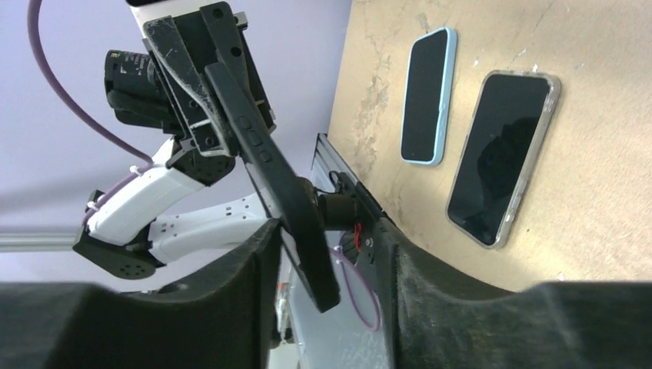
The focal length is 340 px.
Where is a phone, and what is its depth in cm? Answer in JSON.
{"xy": [519, 95], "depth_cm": 26.9}
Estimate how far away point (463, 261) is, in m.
0.340
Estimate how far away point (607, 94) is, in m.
0.217
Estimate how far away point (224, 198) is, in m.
0.813
